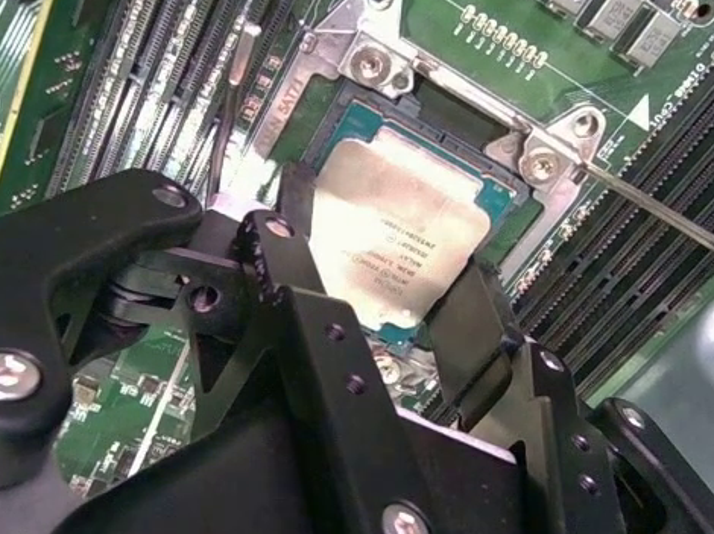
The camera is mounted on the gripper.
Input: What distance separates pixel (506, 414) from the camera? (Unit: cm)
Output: 10.8 cm
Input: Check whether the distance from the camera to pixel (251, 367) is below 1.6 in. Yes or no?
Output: no
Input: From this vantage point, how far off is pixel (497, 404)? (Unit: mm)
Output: 114 mm
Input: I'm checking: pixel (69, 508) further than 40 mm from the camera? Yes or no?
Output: yes
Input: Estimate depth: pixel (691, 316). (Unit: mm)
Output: 169 mm
